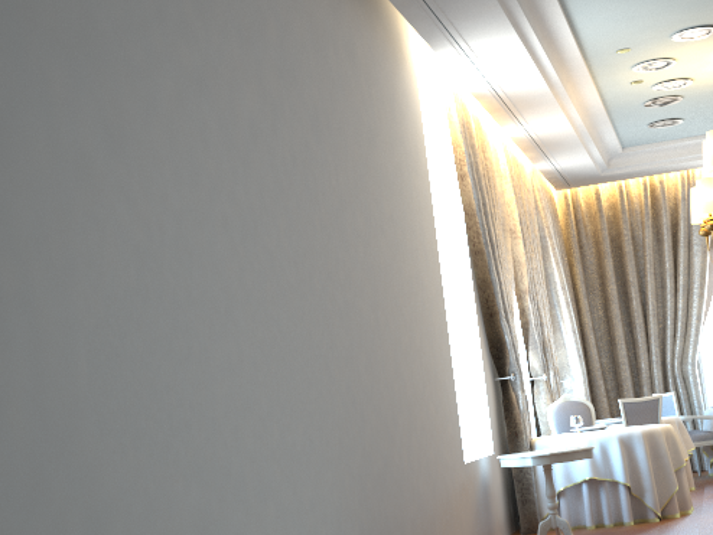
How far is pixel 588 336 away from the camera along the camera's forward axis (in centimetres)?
1761

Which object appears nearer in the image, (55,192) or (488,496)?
(55,192)

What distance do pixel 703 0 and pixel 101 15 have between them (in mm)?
7083

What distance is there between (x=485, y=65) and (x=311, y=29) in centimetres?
353

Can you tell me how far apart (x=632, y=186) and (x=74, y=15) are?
1414cm

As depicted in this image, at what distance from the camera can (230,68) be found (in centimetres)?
617

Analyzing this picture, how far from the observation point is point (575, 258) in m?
17.8

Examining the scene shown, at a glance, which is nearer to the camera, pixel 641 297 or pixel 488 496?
pixel 488 496

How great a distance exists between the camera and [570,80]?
1250cm

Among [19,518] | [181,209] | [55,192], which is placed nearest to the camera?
[19,518]

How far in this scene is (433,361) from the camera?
9.64 meters

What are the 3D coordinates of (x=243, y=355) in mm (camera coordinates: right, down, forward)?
(-512, 398, 5776)

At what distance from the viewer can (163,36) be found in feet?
17.8

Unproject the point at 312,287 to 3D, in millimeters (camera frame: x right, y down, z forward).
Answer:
(-239, 110, 6940)

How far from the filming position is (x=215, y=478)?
526cm

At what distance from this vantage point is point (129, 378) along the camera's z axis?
4.62 meters

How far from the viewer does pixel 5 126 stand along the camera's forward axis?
404 cm

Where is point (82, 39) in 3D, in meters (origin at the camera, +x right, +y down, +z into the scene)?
(-1.00, -0.83, 4.66)

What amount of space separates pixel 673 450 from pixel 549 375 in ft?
8.84

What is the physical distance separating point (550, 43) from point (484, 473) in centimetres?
375

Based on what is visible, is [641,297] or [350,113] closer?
[350,113]

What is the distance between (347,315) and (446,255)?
4.38 meters

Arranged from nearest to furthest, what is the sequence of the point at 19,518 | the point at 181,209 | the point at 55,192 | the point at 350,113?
the point at 19,518 < the point at 55,192 < the point at 181,209 < the point at 350,113
